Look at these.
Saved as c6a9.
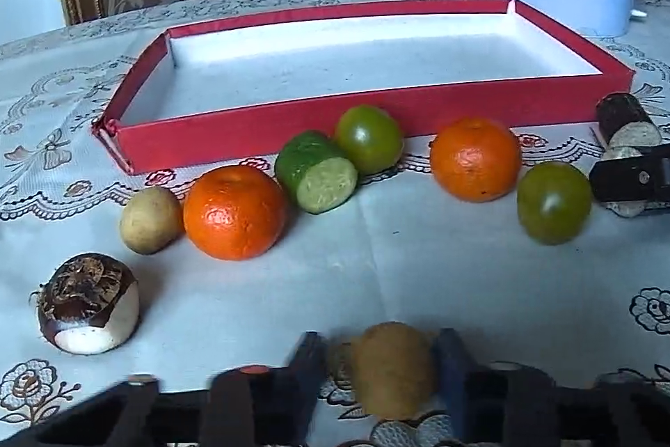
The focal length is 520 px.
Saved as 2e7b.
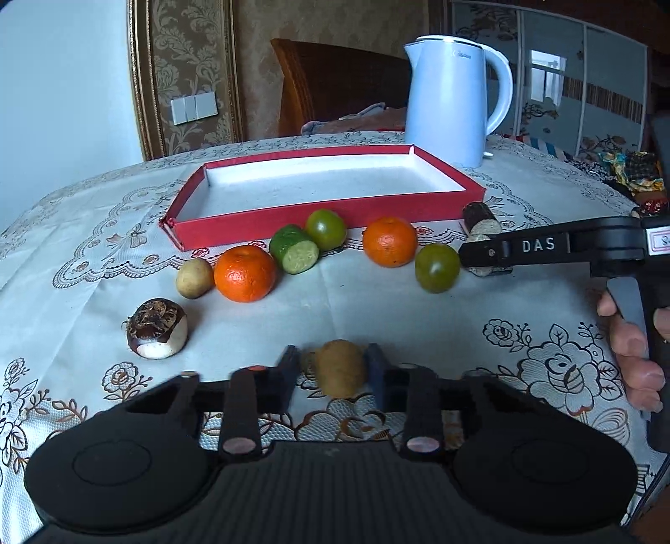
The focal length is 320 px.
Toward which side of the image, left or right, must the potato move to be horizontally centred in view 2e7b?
right
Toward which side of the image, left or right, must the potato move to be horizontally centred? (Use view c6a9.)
right
